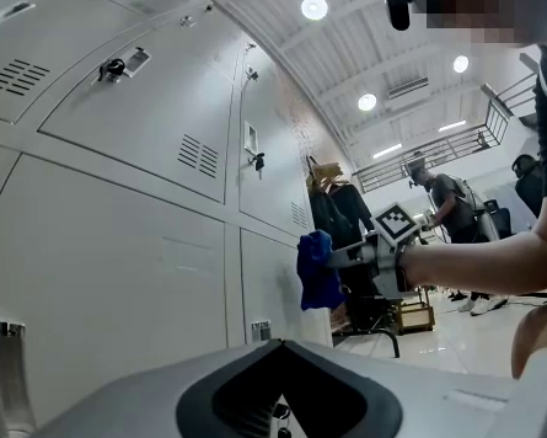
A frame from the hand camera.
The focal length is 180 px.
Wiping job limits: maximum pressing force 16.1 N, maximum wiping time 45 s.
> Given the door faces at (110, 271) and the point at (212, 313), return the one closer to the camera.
The door faces at (110, 271) is closer to the camera.
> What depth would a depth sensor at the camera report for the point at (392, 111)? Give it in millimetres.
The point at (392, 111) sits about 3884 millimeters away.
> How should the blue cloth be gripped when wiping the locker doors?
Firmly, bunched up, pressing lightly
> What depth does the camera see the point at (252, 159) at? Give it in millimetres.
409 millimeters, roughly.
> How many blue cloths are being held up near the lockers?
There is one blue cloth.
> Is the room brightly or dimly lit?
The room is brightly lit by lights on the ceiling.
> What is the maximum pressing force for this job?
The maximum pressing force is 16.1 N.
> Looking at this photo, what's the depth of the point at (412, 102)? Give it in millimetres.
About 3615 millimeters from the camera.
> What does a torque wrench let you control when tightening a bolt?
How much torque is applied
